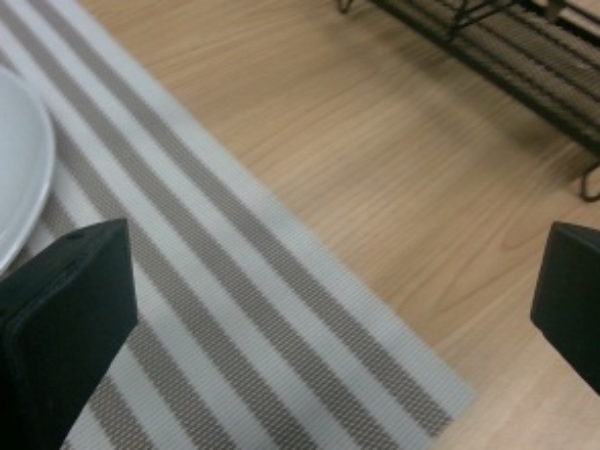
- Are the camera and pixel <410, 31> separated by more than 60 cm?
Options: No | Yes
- No
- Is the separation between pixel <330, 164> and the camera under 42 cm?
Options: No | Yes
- Yes
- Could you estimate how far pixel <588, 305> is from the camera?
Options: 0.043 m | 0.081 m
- 0.081 m
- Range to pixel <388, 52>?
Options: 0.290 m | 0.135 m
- 0.290 m
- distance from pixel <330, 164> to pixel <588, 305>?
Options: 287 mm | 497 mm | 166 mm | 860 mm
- 166 mm
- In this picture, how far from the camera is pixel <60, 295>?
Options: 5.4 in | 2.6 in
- 2.6 in
